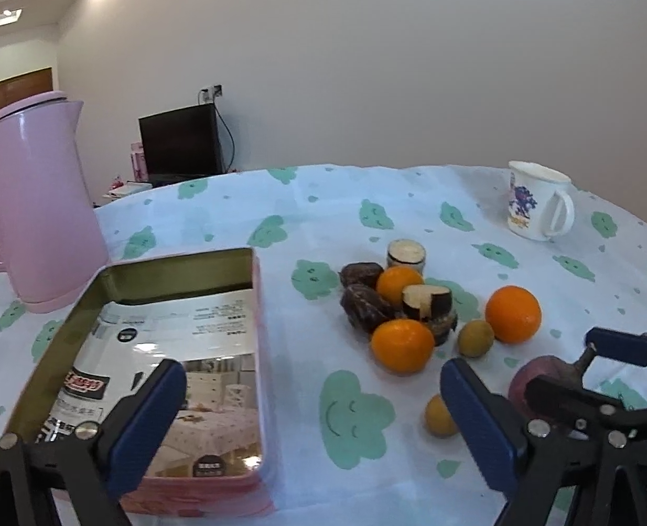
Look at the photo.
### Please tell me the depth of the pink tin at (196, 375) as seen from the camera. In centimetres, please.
19.6cm

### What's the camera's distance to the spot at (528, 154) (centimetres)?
108.9cm

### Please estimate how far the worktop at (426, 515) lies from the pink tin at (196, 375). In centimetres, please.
16.6cm

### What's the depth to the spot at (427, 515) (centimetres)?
11.2cm

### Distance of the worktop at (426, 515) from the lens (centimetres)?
11.2cm

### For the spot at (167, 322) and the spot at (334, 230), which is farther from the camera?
The spot at (334, 230)

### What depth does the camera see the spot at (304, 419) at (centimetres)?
17.0cm

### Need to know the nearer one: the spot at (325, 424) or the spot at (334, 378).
The spot at (325, 424)

